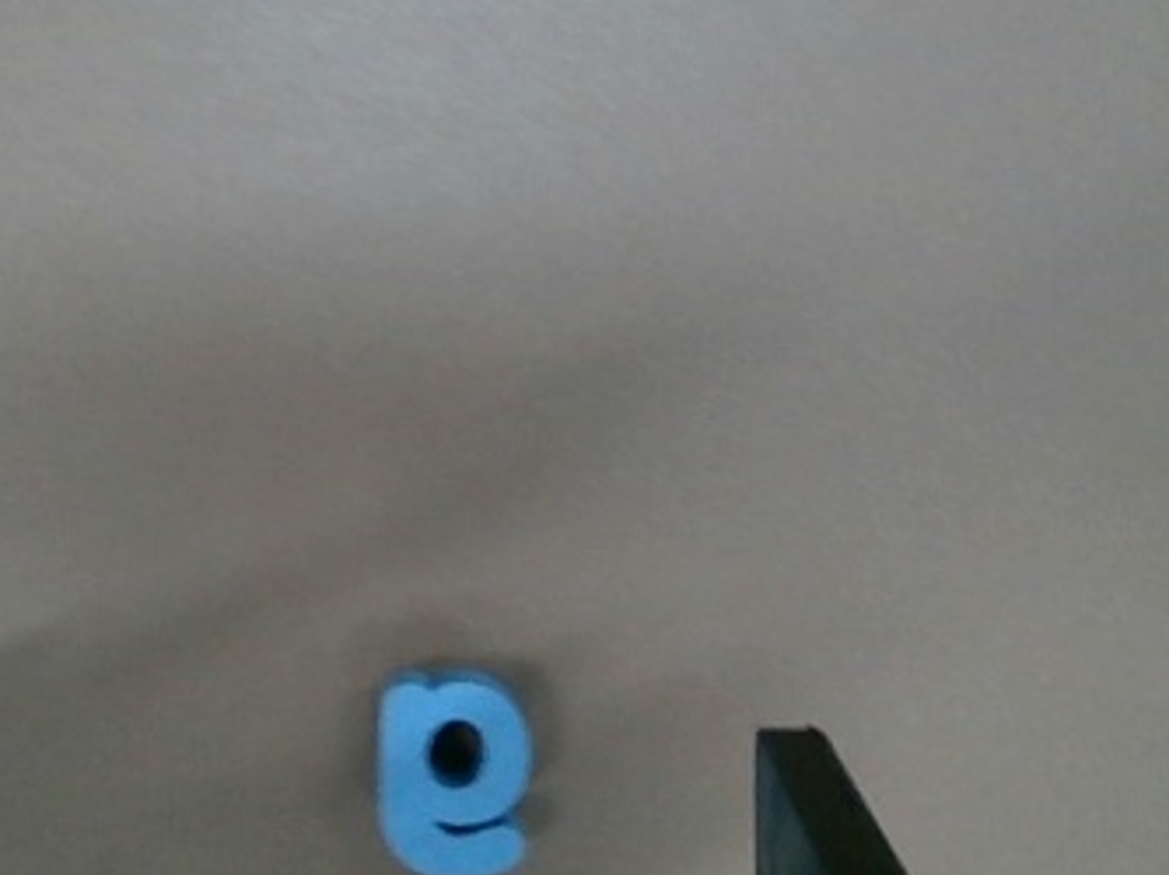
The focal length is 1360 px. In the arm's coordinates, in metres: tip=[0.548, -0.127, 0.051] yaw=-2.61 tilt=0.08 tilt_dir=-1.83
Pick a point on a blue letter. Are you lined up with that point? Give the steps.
Blue letter: at (453, 729)
Where the gripper would land: (360, 610)
Error right in the picture ≈ 0.015 m
Error up in the picture ≈ -0.019 m
Picture right, in the arm's axes = (cos(yaw), sin(yaw)) = (cos(-2.61), sin(-2.61)) = (-0.862, -0.507)
Picture up, in the arm's axes = (-sin(yaw), cos(yaw)) = (0.507, -0.862)
Move = error right · picture right + error up · picture up = 0.015 · (-0.862, -0.507) + (-0.019) · (0.507, -0.862) = (-0.023, 0.009) m
Target = tip + move = (0.548, -0.127) + (-0.023, 0.009) = (0.525, -0.118) m
Length of the move = √((-0.023)² + 0.009²) = 0.025 m
Lined up (within 0.02 m)? 0.025 ≥ 0.02, so no
